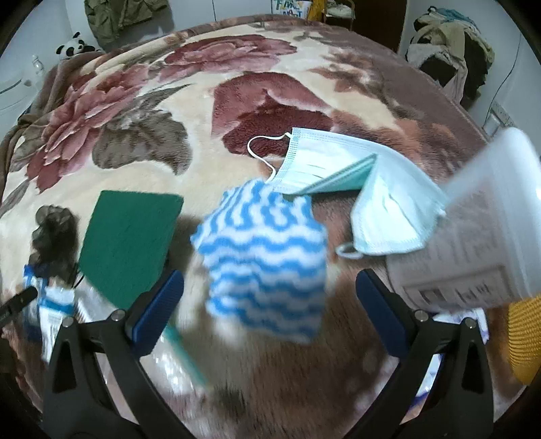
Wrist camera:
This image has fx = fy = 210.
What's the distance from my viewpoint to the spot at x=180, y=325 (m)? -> 0.138
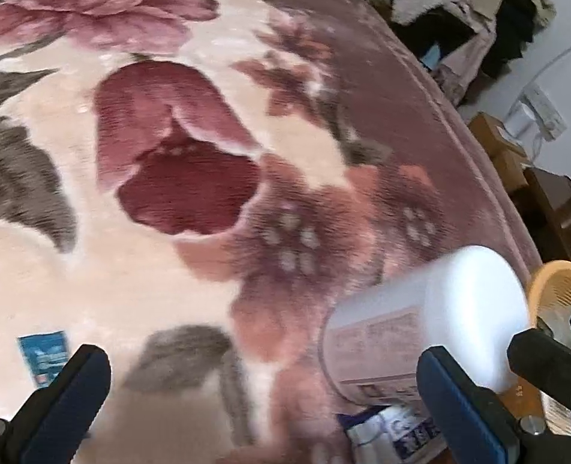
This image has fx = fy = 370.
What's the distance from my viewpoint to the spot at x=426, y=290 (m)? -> 0.213
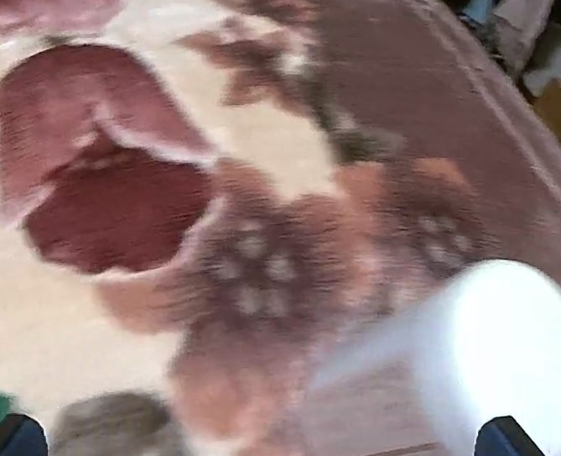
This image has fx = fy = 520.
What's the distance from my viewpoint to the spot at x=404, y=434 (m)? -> 0.211
